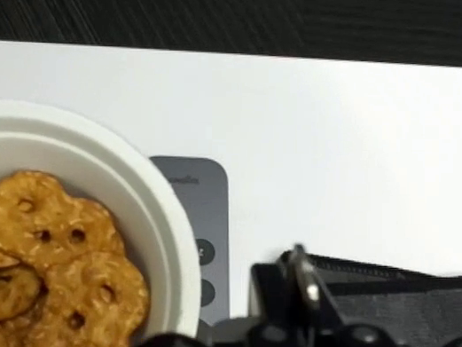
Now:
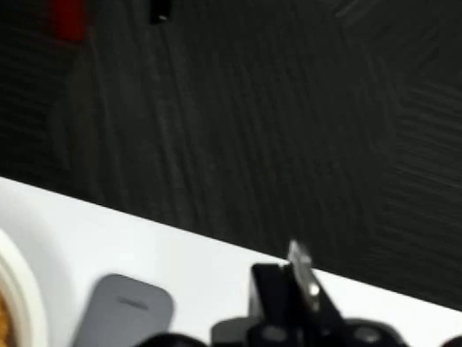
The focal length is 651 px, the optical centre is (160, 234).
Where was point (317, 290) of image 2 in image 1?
on the gripper
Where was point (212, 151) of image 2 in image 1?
hidden
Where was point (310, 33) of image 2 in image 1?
out of view
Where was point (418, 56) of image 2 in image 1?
out of view
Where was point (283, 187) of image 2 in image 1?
hidden
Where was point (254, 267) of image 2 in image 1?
on the gripper
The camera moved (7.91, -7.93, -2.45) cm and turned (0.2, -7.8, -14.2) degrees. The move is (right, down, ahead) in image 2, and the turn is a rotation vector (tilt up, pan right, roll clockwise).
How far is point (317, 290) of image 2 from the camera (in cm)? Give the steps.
In image 1: it moves with the camera, so can't triangulate
Depth ≈ 14.9 cm
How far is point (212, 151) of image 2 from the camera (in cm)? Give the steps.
In image 1: hidden, so can't triangulate
Depth ≈ 122.2 cm
